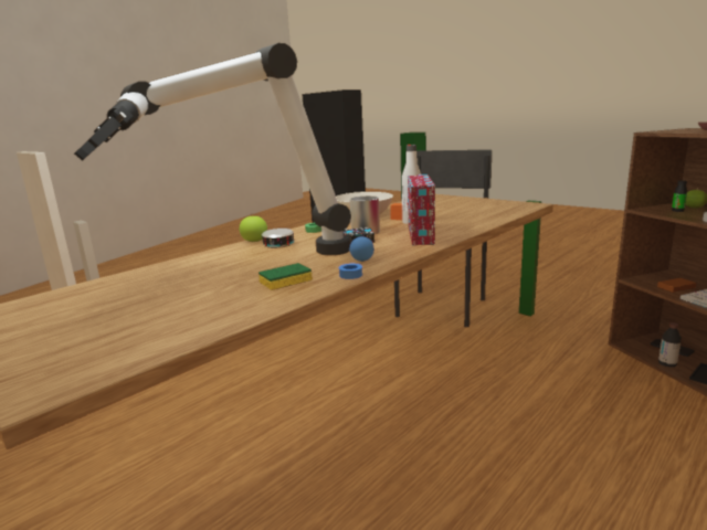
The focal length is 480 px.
**Question:** Please report the distance between the lens and the mug at <365, 212>. (Unit: centimeters)
**Answer:** 131.8

**Question:** Can you tell how far the box at <421, 210> is from the camera? (Unit: centimeters)
**Answer:** 118.6

**Question:** How far is the mug at <365, 212> located from the box at <421, 210>? (Unit: centimeters)
**Answer:** 19.1

